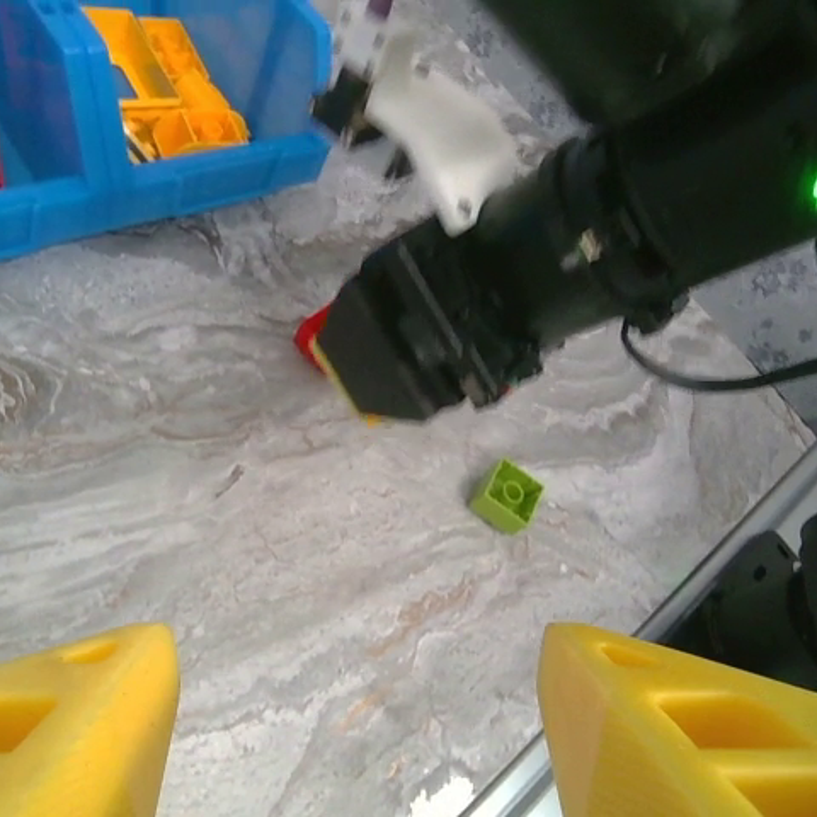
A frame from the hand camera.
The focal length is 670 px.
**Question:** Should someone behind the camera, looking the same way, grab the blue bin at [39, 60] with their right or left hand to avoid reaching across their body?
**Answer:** left

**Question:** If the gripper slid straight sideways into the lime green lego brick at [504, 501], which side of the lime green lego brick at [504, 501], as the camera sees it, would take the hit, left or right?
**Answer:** left

